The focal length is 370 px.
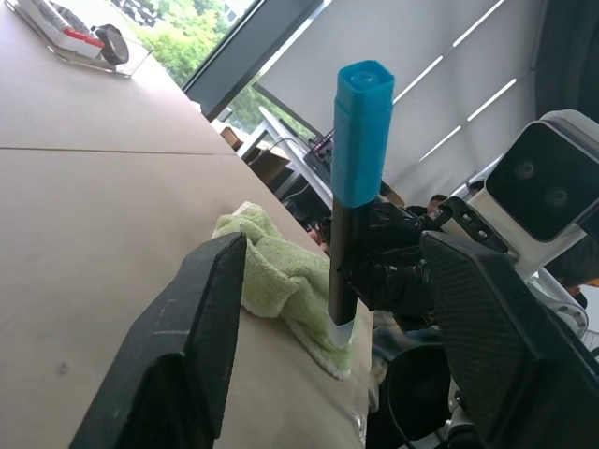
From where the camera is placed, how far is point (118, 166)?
333mm

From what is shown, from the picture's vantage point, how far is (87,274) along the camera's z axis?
223 millimetres

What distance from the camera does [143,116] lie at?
17.88 inches

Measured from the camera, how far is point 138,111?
450 mm

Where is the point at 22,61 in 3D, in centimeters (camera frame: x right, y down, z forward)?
(-24.8, -14.8, 32.6)

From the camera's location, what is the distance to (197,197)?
418 mm

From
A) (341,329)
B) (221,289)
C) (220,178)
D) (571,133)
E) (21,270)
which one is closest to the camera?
(221,289)

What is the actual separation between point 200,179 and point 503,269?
0.427 meters

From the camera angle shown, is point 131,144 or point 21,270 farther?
point 131,144

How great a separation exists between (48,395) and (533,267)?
22.7 cm

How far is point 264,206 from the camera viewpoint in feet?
1.917

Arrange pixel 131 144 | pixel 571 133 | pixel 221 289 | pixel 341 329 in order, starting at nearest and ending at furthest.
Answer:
pixel 221 289 → pixel 571 133 → pixel 341 329 → pixel 131 144

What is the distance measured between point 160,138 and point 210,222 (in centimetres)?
13.5

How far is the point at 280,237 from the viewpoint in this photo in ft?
1.622

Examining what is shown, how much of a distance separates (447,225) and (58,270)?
214 millimetres

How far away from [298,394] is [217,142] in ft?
1.446

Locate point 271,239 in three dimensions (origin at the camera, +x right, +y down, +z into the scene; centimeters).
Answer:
(-3.0, 1.6, 40.3)

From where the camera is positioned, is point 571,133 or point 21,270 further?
point 21,270

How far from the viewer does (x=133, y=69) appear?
51.1cm

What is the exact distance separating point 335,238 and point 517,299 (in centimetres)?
11.1

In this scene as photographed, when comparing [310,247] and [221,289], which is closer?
[221,289]

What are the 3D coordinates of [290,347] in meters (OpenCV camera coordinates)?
(-0.009, 0.118, 0.356)

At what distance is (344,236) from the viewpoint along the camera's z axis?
171 millimetres
